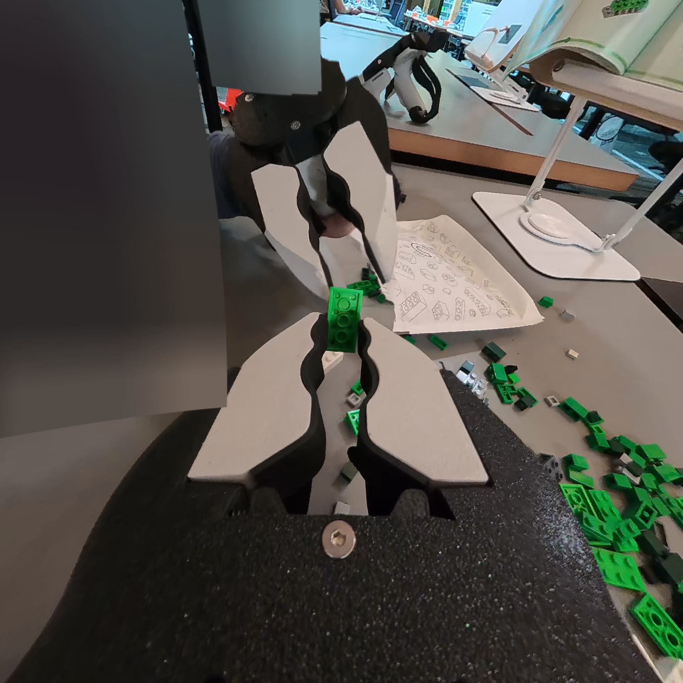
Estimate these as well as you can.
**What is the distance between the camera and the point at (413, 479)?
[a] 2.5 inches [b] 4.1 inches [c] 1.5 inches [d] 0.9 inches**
a

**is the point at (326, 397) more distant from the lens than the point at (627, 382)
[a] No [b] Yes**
a

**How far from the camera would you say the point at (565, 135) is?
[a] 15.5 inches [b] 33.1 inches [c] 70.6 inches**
a

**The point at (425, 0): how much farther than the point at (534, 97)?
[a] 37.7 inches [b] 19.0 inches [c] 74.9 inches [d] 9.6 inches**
c

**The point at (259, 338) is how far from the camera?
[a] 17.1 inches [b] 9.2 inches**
b

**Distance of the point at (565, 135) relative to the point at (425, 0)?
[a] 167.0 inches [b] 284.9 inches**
b

